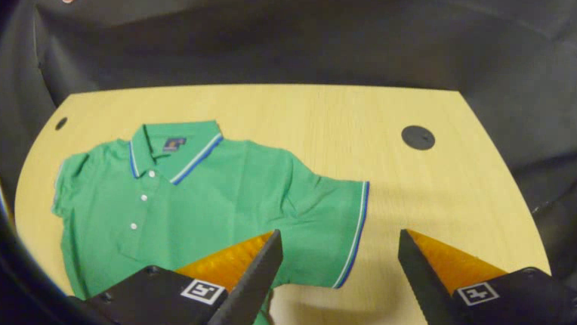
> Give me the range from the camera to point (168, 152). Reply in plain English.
It's 0.313 meters away.
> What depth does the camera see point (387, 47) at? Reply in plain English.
I'd estimate 0.363 meters.
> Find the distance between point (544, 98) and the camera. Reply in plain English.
Roughly 0.292 meters from the viewpoint.
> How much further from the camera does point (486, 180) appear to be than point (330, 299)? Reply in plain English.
0.062 meters behind.
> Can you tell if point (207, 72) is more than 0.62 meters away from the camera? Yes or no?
No.
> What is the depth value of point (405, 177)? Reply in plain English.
Approximately 0.279 meters.
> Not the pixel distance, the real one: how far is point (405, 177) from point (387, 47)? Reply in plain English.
Estimated: 0.264 meters.
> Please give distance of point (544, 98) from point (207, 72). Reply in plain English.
Around 0.721 meters.
